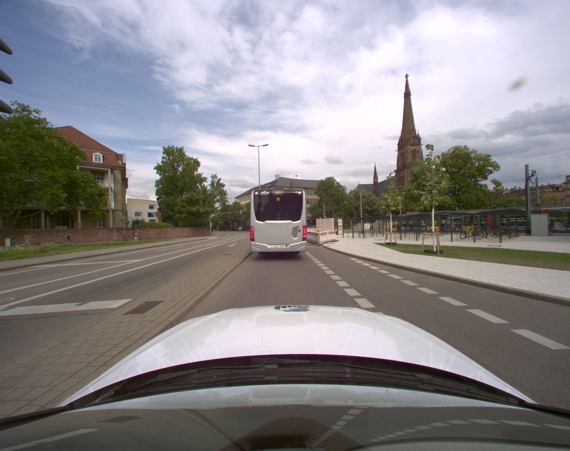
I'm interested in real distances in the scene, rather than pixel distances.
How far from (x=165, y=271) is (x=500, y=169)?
67022 mm

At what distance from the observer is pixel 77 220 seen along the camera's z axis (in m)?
39.6

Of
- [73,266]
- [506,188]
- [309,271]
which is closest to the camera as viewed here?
[309,271]

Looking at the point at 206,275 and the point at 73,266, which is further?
the point at 73,266

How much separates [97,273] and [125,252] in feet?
40.8

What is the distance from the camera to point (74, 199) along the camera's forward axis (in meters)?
35.7

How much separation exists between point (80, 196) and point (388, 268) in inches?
1911

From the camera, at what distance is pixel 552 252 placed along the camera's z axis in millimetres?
11475

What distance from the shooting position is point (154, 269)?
8526mm

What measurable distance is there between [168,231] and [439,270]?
45.6m

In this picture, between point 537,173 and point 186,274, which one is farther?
point 537,173

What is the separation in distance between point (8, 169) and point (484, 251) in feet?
155

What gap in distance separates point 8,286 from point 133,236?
34.0 metres

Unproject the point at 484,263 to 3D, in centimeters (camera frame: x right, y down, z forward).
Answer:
(718, 144, 783)

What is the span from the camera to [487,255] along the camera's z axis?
11471 mm

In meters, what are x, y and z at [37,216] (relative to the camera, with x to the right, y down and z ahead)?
(-43.45, -1.30, 36.93)

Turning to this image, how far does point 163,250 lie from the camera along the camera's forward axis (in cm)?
1818

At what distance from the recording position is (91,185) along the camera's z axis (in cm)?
3416

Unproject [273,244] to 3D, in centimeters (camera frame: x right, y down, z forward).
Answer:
(-67, 87, 911)

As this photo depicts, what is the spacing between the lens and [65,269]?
1023cm

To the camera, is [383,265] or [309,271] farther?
[383,265]

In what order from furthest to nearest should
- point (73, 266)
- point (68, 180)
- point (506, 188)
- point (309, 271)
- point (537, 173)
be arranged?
1. point (506, 188)
2. point (68, 180)
3. point (537, 173)
4. point (73, 266)
5. point (309, 271)

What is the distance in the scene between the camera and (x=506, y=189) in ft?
160
